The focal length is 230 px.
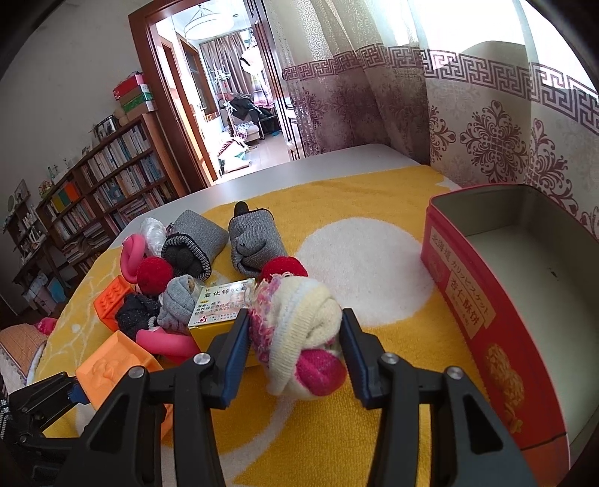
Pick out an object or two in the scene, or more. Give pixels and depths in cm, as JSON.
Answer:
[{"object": "red tin", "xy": [468, 311], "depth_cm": 12.1}]

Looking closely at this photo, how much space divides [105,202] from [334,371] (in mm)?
2105

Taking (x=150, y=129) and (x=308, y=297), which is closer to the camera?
(x=308, y=297)

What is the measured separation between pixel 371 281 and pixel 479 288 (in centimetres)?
10.0

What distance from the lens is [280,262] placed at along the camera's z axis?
18.8cm

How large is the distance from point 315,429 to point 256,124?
467.3cm

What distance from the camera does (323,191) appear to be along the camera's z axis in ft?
1.177

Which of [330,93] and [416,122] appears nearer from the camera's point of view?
[416,122]

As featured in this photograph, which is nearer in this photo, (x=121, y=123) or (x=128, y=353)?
(x=128, y=353)

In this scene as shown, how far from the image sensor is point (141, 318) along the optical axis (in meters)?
0.171

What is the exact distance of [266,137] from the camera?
13.591 ft

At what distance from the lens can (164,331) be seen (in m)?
0.154

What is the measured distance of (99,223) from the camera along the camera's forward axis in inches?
56.63

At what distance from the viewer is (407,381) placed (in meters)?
0.063

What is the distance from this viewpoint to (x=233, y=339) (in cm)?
9.2

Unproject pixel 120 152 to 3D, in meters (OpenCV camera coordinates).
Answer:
(-1.297, -0.767, 1.211)

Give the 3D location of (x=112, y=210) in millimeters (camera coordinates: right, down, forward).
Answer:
(-1509, -373, 1427)

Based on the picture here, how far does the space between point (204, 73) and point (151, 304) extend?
15.709ft
